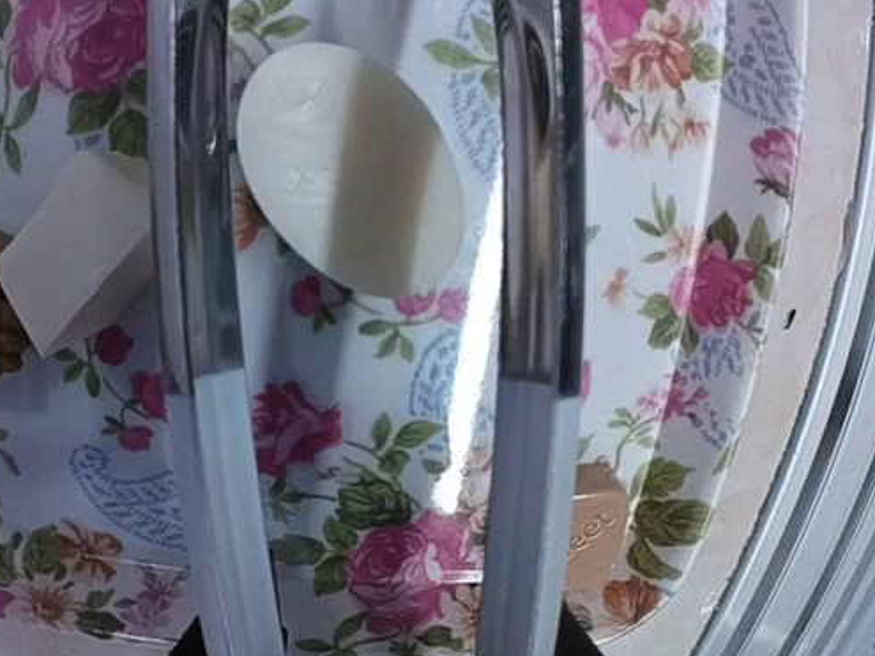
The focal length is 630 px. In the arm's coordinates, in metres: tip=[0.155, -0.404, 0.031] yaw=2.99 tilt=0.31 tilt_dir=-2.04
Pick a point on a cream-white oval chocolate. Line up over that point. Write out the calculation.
Cream-white oval chocolate: pixel (354, 170)
Spot straight below the gripper: (369, 512)
Gap right in the picture ≈ -0.002 m
Gap up in the picture ≈ 0.065 m
Picture right, in the arm's axes = (cos(yaw), sin(yaw)) = (cos(2.99), sin(2.99)) = (-0.989, 0.151)
Picture up, in the arm's axes = (-sin(yaw), cos(yaw)) = (-0.151, -0.989)
Move = gap right · picture right + gap up · picture up = -0.002 · (-0.989, 0.151) + 0.065 · (-0.151, -0.989) = (-0.008, -0.065) m
Target = tip + move = (0.155, -0.404) + (-0.008, -0.065) = (0.147, -0.469) m
Distance to move = √((-0.008)² + (-0.065)²) = 0.065 m
Already lined up (within 0.02 m)? 0.065 ≥ 0.02, so no
